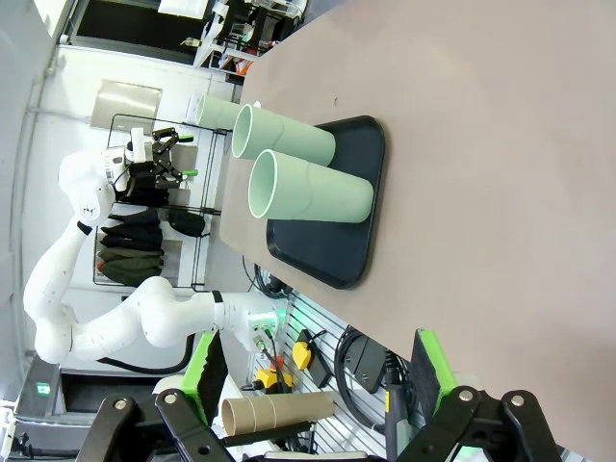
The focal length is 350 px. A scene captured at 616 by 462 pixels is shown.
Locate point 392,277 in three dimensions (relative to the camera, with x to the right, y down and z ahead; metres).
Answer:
(0.108, 0.049, 0.442)

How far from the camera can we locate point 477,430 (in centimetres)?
9.5

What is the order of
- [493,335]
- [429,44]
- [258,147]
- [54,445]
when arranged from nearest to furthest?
[493,335] < [429,44] < [258,147] < [54,445]

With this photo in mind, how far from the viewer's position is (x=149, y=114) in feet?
12.248

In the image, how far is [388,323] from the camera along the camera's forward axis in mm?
439

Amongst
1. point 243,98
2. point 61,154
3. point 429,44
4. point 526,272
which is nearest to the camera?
point 526,272

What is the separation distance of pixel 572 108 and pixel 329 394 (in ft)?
2.442

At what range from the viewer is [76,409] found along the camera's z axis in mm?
3876

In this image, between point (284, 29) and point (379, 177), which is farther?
point (284, 29)

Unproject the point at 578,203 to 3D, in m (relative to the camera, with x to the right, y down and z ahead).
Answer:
(0.238, -0.032, 0.241)

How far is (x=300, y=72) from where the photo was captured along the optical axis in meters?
0.718

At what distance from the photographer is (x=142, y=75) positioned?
361.6cm

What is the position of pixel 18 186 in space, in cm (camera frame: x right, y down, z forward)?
(-347.3, -64.3, 310.5)

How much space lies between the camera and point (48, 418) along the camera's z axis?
2.613m

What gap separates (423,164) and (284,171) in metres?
0.171

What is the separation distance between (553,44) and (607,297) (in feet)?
0.818

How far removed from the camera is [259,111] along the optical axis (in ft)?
1.632

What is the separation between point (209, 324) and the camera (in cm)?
92.4

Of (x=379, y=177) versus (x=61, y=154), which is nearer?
(x=379, y=177)

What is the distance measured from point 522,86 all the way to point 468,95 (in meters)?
0.072

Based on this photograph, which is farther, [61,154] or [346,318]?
[61,154]

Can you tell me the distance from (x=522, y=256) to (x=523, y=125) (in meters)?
0.131

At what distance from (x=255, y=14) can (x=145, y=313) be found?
296.8cm
